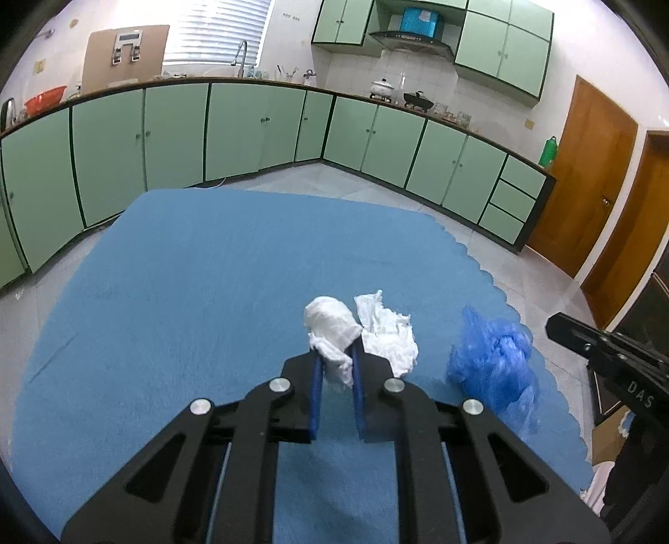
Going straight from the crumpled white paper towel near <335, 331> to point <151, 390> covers 0.152 m.
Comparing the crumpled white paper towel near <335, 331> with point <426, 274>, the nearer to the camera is the crumpled white paper towel near <335, 331>.
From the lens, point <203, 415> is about 0.062 m away.
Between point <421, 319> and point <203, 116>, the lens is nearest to point <421, 319>.
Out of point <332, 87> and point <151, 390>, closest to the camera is point <151, 390>.
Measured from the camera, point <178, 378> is 0.154 m away.
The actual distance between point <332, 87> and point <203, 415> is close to 3.379 m.
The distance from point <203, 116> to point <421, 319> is 1.645 m.
